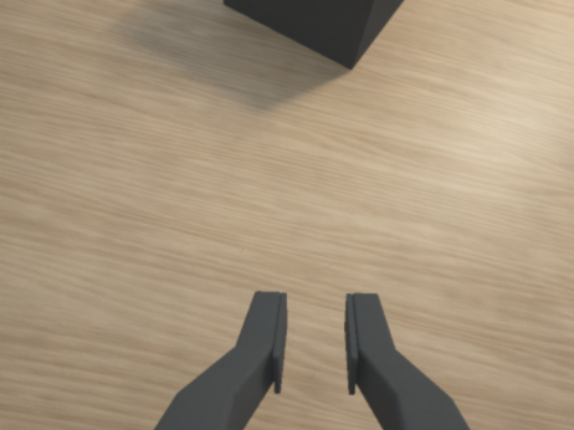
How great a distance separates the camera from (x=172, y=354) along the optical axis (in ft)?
0.55

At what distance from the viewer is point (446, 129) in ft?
0.77

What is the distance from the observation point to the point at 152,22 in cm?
24.8

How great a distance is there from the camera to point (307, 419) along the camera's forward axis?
161 mm

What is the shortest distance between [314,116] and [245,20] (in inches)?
3.33

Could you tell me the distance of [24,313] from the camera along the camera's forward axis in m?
0.17

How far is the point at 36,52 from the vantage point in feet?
0.75

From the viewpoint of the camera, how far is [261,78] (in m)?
0.24

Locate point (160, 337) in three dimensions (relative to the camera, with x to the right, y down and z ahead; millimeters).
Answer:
(-48, 47, 169)

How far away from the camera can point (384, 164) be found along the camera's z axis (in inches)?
8.62

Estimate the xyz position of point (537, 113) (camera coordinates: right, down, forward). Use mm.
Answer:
(160, -64, 250)

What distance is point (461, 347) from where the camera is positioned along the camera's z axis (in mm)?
178

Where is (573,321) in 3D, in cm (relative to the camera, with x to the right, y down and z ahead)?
(13.5, 5.0, 18.9)
